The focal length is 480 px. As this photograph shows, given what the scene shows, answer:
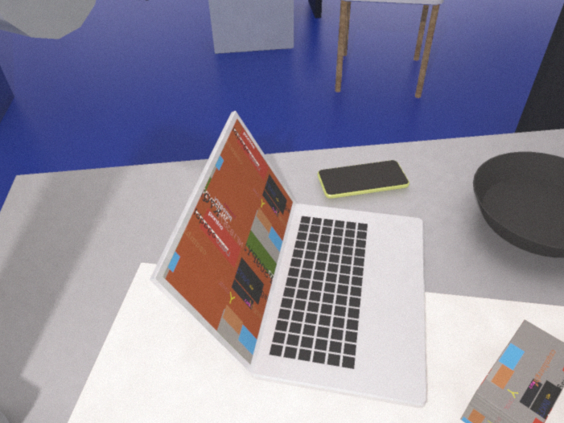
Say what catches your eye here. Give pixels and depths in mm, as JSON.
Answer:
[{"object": "box", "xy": [521, 388], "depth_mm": 529}, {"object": "phone", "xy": [362, 178], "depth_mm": 889}, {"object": "pan", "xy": [541, 203], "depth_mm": 839}, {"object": "laptop", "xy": [298, 281], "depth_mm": 715}]

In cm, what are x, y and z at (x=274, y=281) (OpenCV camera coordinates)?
(-1.1, 10.3, 71.3)

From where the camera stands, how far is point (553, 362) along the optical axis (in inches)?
21.68

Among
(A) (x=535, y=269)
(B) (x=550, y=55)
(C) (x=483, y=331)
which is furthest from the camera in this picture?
(B) (x=550, y=55)

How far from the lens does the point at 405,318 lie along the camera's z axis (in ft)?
2.187

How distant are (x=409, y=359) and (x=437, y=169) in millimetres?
422

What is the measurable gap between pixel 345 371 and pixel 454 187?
43.2cm

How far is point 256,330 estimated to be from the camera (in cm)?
64.0

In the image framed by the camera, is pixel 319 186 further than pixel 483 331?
Yes

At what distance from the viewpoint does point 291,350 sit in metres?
0.633

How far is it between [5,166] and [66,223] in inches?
54.17

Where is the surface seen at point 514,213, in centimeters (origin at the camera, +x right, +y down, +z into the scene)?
(39.7, 0.3, 82.2)

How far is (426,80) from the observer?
239.2cm

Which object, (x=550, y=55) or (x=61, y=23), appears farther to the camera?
(x=550, y=55)

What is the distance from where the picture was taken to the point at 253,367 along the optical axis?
24.27 inches

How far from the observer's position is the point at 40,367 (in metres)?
0.636

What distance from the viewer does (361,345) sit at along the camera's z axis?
25.09 inches

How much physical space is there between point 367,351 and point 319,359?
64 mm
